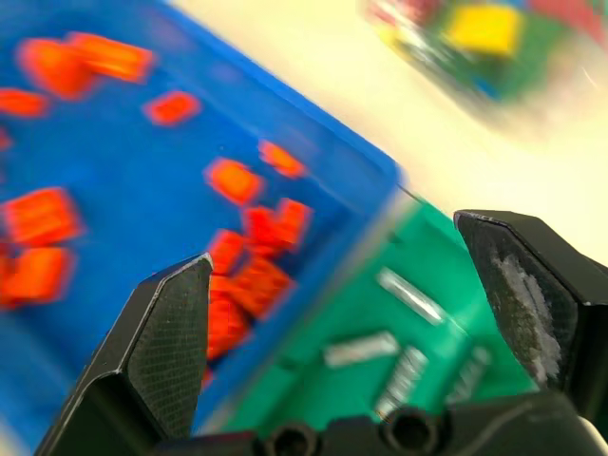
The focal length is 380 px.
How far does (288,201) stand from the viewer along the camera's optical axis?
27.6 cm

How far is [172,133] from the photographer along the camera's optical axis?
287mm

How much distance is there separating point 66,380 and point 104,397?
0.611 feet

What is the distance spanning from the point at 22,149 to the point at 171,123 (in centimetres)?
10.1

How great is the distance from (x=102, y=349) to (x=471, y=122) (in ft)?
1.201

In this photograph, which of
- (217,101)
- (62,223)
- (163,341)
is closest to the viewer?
(163,341)

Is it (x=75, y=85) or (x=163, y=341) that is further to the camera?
(x=75, y=85)

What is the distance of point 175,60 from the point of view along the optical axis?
300mm

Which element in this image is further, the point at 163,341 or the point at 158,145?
the point at 158,145

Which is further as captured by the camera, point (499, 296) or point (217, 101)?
point (217, 101)

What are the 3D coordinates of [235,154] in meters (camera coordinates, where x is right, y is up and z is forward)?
(-0.049, 0.056, 0.288)

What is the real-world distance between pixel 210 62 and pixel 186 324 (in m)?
0.247

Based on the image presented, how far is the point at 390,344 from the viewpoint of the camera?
9.43 inches

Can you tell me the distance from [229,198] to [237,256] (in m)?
0.047

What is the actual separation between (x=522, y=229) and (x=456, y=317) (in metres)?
0.191

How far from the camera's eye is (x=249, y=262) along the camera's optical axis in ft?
0.817

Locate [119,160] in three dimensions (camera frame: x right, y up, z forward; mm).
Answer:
(-130, 49, 269)

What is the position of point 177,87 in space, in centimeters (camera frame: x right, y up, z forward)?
(-10.0, 11.5, 30.6)

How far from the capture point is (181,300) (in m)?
0.083

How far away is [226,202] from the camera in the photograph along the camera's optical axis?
10.63 inches

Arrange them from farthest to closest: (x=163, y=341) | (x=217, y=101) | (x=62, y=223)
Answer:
(x=217, y=101)
(x=62, y=223)
(x=163, y=341)

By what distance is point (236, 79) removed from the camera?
0.275 m

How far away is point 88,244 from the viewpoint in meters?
0.238
